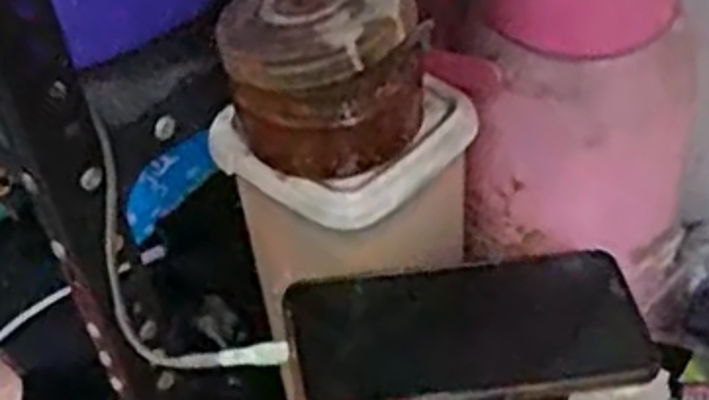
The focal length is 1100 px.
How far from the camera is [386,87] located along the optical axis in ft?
1.579

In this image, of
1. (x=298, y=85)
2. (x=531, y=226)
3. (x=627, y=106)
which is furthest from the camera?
(x=531, y=226)

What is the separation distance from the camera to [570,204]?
1.835ft

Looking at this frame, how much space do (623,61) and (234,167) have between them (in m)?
0.191

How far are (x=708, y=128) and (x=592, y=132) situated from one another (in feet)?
0.410

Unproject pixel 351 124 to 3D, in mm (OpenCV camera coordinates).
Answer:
(-1, -33, 478)

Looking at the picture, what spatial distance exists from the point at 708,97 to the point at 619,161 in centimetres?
10.6

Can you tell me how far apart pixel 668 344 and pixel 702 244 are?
58 millimetres

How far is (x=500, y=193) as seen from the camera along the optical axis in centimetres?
57.2

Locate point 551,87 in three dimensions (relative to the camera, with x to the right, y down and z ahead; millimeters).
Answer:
(93, -53, 517)

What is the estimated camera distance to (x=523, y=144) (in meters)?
0.548

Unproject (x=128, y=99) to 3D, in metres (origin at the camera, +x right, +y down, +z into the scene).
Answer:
(-0.109, -0.049, 0.528)

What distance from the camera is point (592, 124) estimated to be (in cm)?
52.3

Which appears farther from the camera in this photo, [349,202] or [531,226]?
[531,226]

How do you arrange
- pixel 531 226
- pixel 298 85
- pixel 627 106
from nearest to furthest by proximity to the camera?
pixel 298 85
pixel 627 106
pixel 531 226

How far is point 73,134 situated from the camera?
0.507m

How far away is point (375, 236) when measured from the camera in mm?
532

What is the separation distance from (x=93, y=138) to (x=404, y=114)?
0.145 metres

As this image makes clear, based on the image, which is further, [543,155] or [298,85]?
[543,155]

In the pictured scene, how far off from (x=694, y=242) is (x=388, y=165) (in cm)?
19.9

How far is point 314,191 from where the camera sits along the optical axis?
0.506 m

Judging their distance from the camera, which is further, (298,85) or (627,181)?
(627,181)

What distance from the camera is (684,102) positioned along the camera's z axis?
0.548 m
